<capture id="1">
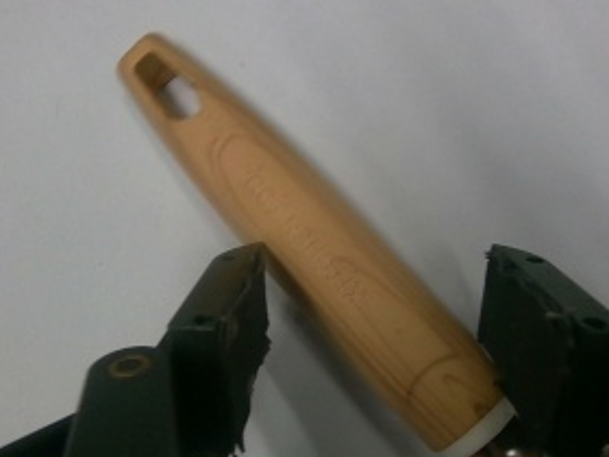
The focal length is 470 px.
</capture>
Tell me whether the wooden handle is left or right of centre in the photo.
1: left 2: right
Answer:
2
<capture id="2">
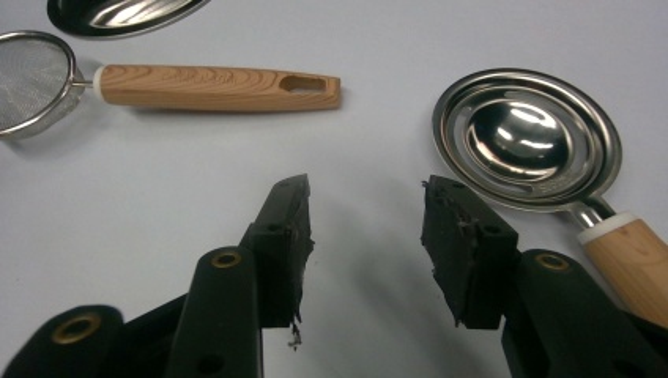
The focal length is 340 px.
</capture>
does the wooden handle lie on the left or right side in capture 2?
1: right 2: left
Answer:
2
